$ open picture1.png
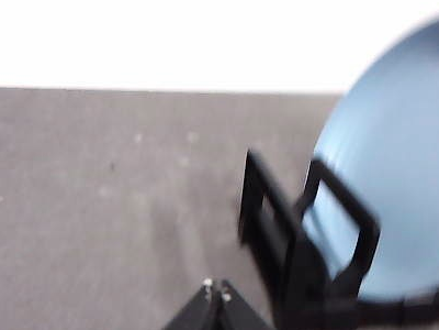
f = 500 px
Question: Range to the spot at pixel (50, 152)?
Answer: 54.1 centimetres.

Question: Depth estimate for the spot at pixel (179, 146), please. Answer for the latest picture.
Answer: 58.0 centimetres.

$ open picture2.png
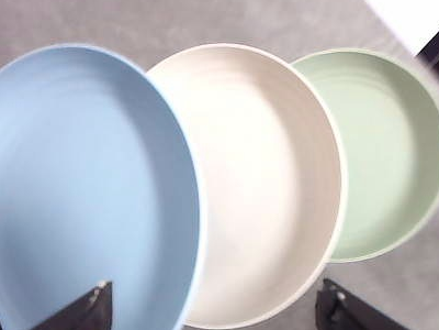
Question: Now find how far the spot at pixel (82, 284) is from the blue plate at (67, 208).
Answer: 4.8 centimetres.

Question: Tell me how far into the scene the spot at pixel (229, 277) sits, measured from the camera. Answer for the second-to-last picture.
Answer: 36.5 centimetres.

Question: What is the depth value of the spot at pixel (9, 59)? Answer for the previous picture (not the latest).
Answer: 73.1 centimetres.

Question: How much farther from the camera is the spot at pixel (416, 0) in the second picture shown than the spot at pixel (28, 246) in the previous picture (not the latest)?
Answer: 81.3 centimetres.

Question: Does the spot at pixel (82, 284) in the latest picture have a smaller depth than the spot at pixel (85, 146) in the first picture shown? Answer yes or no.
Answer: Yes.

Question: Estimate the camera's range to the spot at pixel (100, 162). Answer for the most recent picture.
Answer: 30.0 centimetres.

